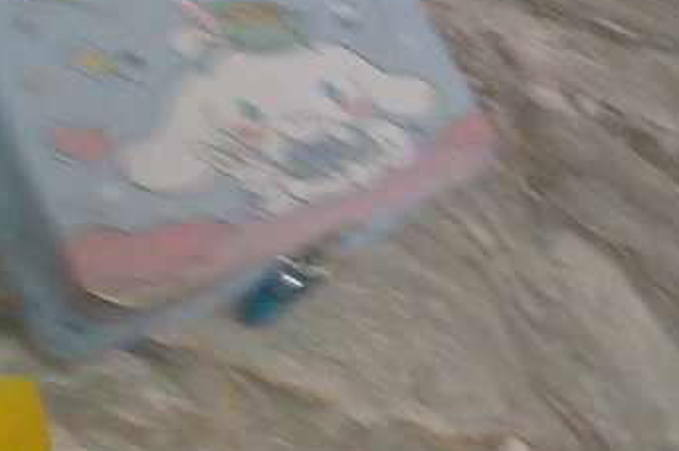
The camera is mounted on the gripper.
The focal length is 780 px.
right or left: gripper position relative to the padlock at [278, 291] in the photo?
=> right
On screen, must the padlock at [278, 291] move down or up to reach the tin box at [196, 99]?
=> up
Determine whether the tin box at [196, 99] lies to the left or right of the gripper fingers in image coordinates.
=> left
